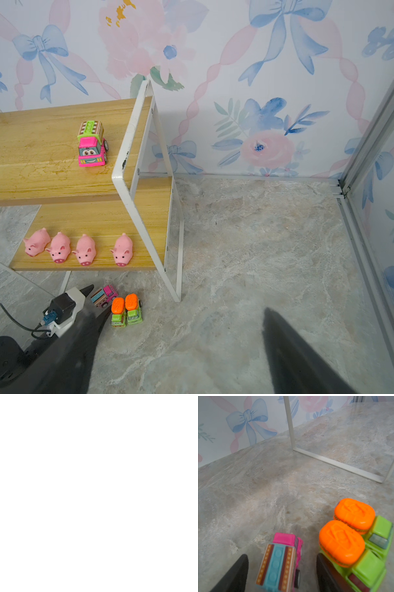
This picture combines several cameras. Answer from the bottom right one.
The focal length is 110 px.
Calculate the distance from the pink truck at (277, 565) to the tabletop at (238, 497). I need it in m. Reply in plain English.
That's roughly 0.150 m.

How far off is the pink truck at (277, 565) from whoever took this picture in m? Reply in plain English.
That's 0.079 m.

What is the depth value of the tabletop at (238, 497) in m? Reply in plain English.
That's 0.189 m.

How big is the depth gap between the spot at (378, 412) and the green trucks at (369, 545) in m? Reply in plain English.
The spot at (378, 412) sits 0.279 m further back.

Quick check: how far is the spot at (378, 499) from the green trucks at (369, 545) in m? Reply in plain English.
About 0.075 m apart.

